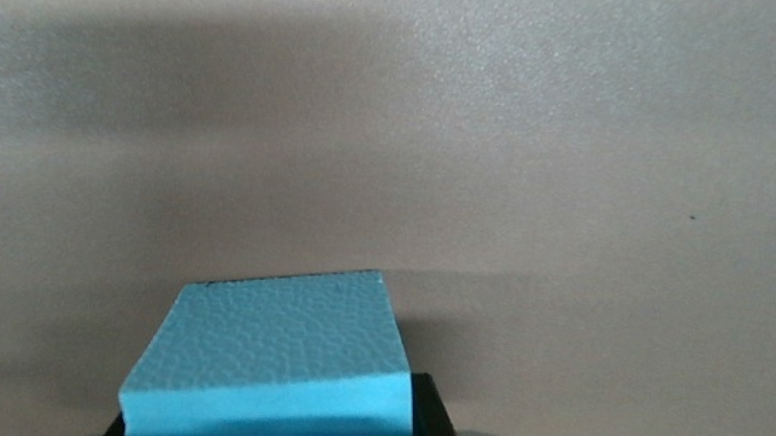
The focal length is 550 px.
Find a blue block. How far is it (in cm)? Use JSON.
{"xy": [267, 404], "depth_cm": 10.9}
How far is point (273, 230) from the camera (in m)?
0.16
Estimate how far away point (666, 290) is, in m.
0.17
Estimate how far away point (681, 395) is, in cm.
17.4
